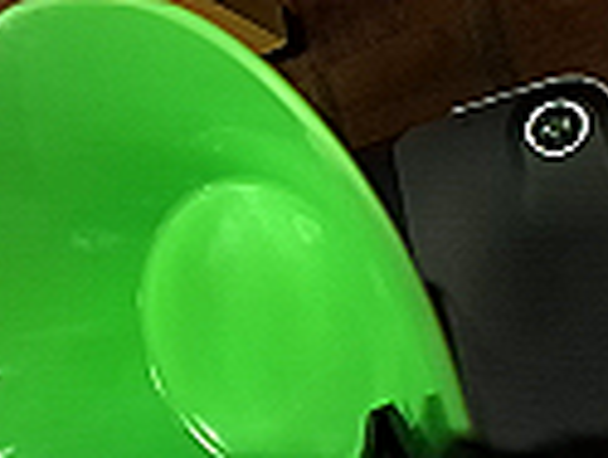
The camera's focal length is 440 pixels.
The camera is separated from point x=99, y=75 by 134 millimetres.
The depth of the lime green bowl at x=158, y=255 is 183 millimetres.
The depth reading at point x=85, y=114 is 146 millimetres.
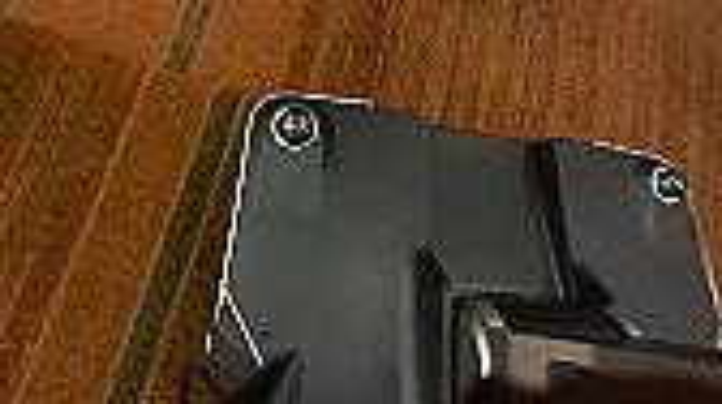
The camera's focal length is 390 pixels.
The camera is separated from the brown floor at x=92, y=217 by 649 millimetres.
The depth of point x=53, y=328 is 614 millimetres.
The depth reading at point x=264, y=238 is 420 millimetres.
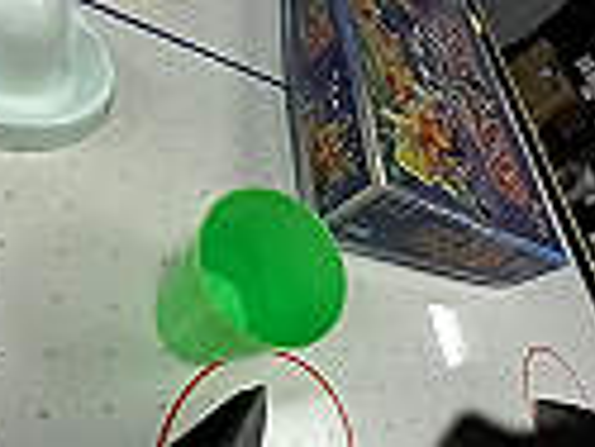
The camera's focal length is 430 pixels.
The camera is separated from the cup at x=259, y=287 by 258 millimetres.
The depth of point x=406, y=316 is 350 millimetres.
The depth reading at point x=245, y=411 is 109 millimetres.
